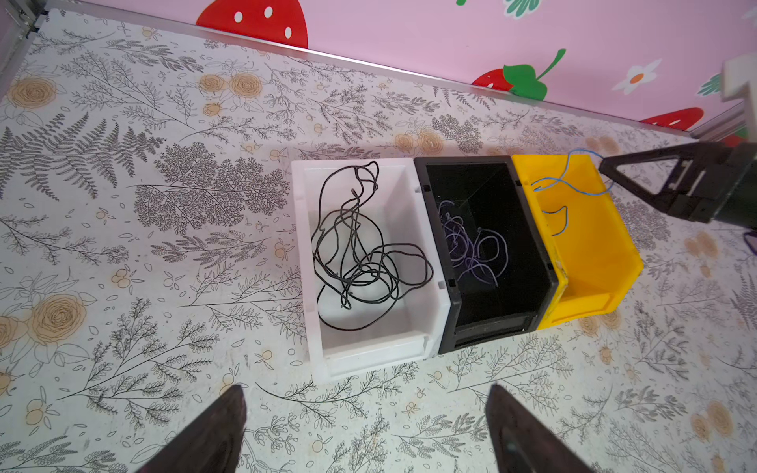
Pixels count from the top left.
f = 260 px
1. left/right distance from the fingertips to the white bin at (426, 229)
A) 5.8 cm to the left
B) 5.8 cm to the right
B
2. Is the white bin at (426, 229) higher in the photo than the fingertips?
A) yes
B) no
A
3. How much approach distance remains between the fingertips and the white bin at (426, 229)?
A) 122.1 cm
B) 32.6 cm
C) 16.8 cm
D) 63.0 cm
C
